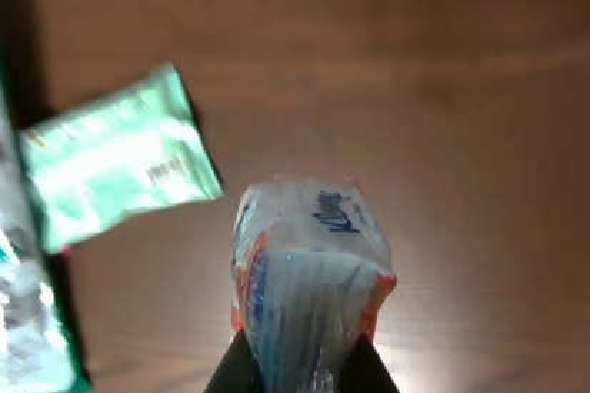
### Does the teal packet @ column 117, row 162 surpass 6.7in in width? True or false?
False.

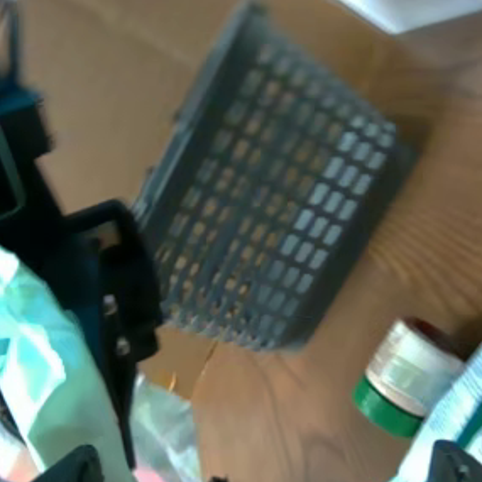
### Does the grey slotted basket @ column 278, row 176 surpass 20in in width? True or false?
False.

